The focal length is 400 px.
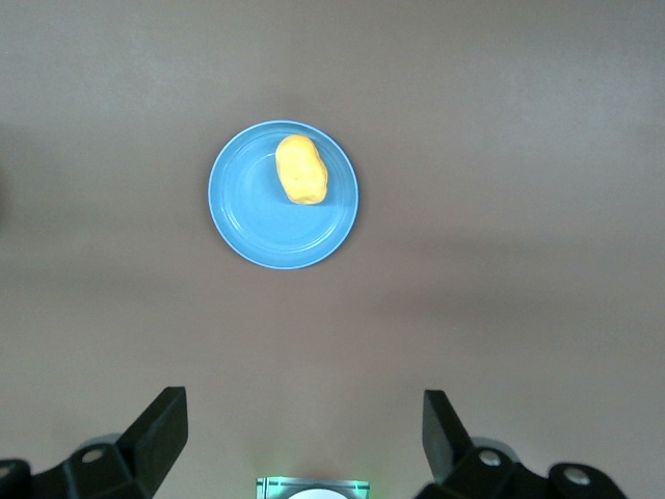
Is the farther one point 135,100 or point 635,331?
point 635,331

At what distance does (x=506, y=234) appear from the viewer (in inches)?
22.85

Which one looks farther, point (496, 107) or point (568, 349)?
point (568, 349)

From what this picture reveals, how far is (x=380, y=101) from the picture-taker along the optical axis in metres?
0.530

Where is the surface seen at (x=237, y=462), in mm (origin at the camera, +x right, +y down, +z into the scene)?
(-164, 354, 670)

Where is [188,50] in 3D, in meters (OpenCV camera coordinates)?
(-0.186, -0.255, 0.507)

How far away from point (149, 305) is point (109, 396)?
175 mm

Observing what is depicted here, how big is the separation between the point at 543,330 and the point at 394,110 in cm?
40.4

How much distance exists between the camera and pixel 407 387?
64.0 cm

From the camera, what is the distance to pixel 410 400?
646 millimetres

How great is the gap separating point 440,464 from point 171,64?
1.798 feet

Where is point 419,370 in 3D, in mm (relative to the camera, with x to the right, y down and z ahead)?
(132, 188, 633)

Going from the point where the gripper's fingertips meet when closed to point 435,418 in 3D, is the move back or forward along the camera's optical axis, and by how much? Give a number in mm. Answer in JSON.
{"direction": "back", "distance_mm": 37}

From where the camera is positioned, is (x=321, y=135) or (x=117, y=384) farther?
(x=117, y=384)

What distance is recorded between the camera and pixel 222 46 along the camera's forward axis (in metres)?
0.507

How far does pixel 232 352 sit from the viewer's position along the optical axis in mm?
616

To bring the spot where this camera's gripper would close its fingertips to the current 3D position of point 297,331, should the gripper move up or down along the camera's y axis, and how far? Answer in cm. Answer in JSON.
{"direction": "down", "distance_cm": 6.1}

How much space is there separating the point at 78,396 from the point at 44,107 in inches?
17.01

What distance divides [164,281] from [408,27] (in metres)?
0.480

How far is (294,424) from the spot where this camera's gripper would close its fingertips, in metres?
0.540

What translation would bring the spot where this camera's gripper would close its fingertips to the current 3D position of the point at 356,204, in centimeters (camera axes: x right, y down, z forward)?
(4.0, -12.3, 38.4)

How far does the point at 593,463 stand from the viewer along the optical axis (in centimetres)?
68.8

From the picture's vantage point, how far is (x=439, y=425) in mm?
123

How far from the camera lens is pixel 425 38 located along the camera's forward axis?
0.511m

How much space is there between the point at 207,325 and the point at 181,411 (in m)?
0.481
